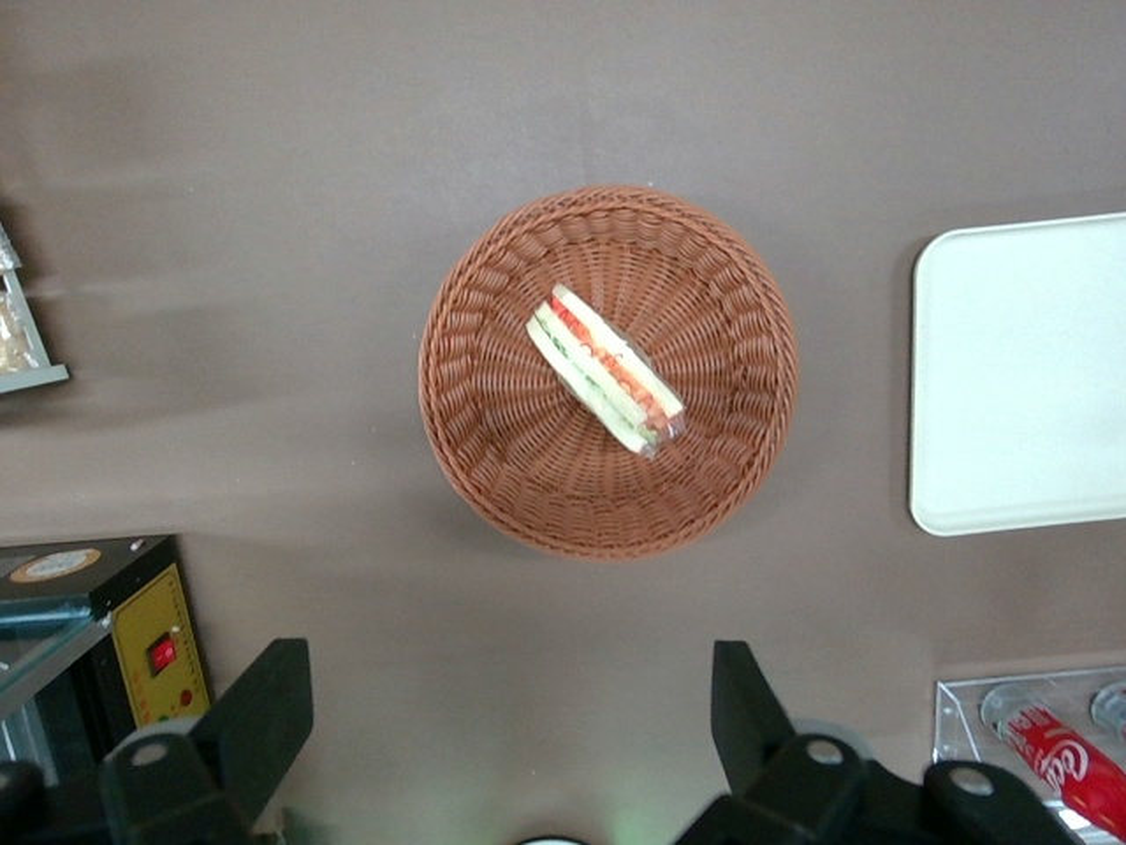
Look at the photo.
the sandwich real width - 53 mm.
straight-line distance the red button at (160, 650) to the cream tray at (1021, 370) - 773 mm.
the round reddish-brown wicker basket breadth - 294 mm.
